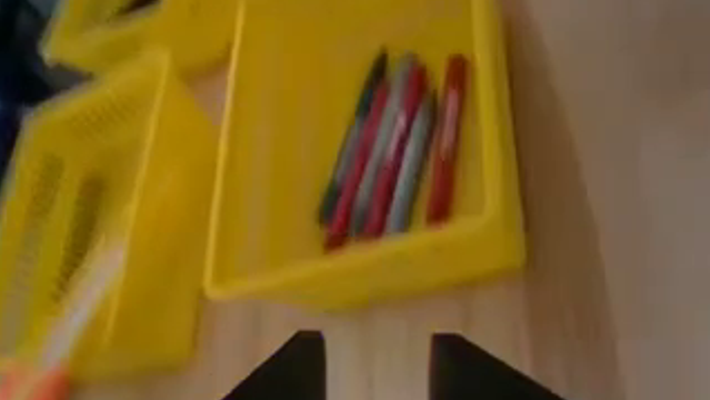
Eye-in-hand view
how far away is the point at (378, 226) from the camera in this shot
Reply in plain English.
The distance between the lens and the point at (378, 226) is 11.5 inches.
how far away is the point at (650, 139) from the camera in this shot
Reply in plain English.
The distance between the lens and the point at (650, 139) is 10.0 inches.
how far away is the point at (18, 110) from the camera in this shot
Reply in plain English.
The distance between the lens and the point at (18, 110) is 85.0 inches.
how far away is the point at (577, 36) from the camera in this shot
Reply in plain English.
The distance between the lens and the point at (577, 36) is 11.5 inches.
how far away is the point at (552, 358) from the camera in this shot
Reply in plain English.
The distance between the lens and the point at (552, 358) is 9.3 inches.
how far away is the point at (512, 200) from the camera in this shot
Reply in plain English.
The distance between the lens and the point at (512, 200) is 9.4 inches.
Taking depth into account, what's the distance between the point at (222, 242) and the point at (378, 226)? Reply in plain English.
The point at (222, 242) and the point at (378, 226) sit about 2.5 inches from each other.
In this image, is the point at (222, 242) over 6 inches away from the camera?
yes
